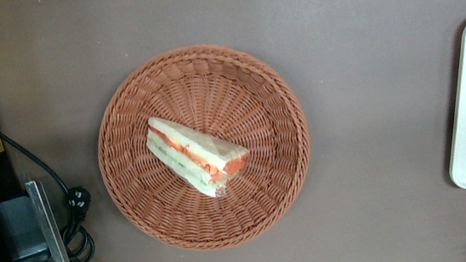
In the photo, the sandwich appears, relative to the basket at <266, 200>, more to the left.
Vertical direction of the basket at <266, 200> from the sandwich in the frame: down
